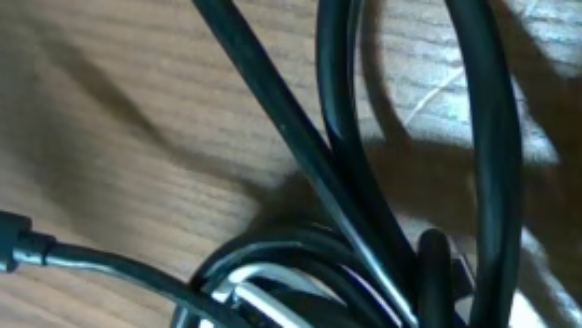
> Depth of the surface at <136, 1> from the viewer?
approx. 157 mm
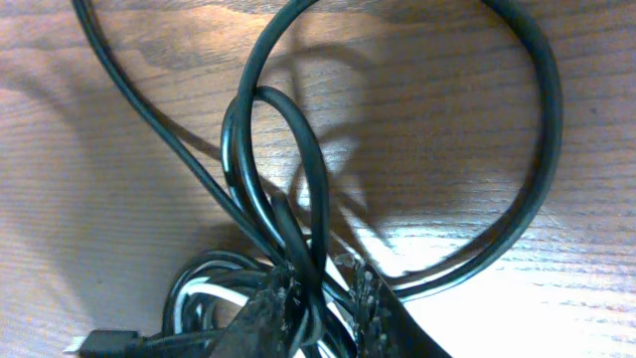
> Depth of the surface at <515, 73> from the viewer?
approx. 88 mm
